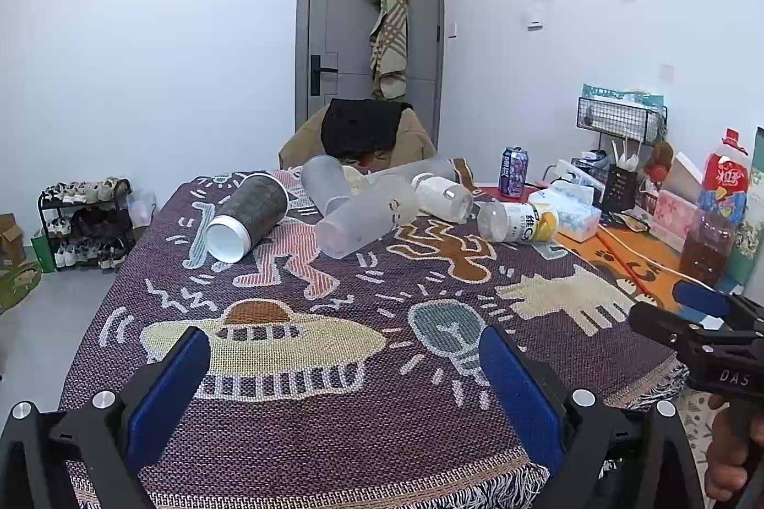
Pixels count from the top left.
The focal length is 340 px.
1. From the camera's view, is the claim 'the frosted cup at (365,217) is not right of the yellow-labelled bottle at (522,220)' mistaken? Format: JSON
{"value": "no"}
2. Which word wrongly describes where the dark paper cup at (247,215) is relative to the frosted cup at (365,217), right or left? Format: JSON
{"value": "right"}
